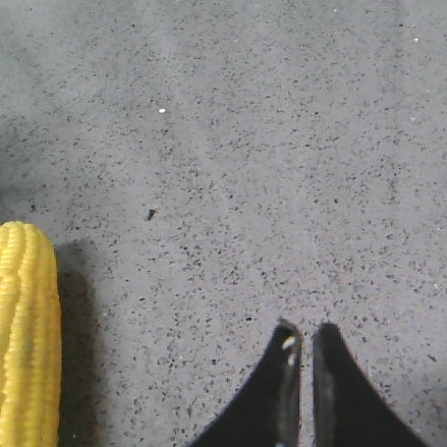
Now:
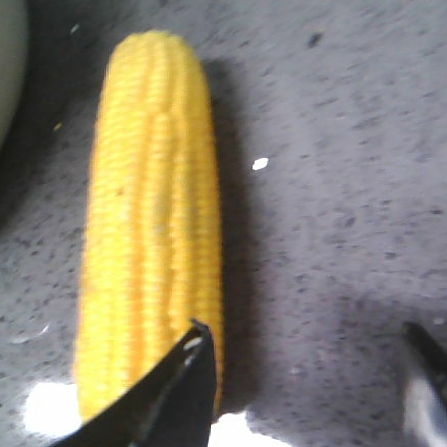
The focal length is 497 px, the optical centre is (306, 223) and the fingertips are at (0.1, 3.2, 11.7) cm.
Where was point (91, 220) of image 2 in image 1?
out of view
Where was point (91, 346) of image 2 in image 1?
out of view
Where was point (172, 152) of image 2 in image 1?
[13, 303]
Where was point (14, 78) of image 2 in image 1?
out of view
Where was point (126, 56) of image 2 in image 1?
out of view
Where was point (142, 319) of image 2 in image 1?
out of view
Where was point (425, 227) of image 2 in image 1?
[239, 333]
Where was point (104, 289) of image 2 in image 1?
out of view
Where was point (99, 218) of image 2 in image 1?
out of view
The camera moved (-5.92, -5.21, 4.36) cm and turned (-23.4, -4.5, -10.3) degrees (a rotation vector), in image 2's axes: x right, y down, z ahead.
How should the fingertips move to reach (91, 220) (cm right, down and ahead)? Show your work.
Same point in image 1: out of view, so can't triangulate
Depth by eye ≈ 17.1 cm
Right of the camera = (x − centre x) × depth ÷ focal length = (91 − 306) × 17.1 ÷ 497 = -7.4 cm
Down from the camera = (y − centre y) × depth ÷ focal length = (220 − 223) × 17.1 ÷ 497 = -0.1 cm
From the fingertips = (right, down, depth) − fingertips = (-7.4, -0.1, 17.1) − (0.1, 3.2, 11.7) = (-7.5, -3.3, 5.4) cm
Would the fingertips close on that exact spot? no
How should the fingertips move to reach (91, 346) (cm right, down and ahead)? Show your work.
Same point in image 1: out of view, so can't triangulate
Depth by eye ≈ 15.6 cm
Right of the camera = (x − centre x) × depth ÷ focal length = (91 − 306) × 15.6 ÷ 497 = -6.7 cm
Down from the camera = (y − centre y) × depth ÷ focal length = (346 − 223) × 15.6 ÷ 497 = 3.9 cm
From the fingertips = (right, down, depth) − fingertips = (-6.7, 3.9, 15.6) − (0.1, 3.2, 11.7) = (-6.8, 0.7, 3.9) cm
Would the fingertips close on that exact spot? no
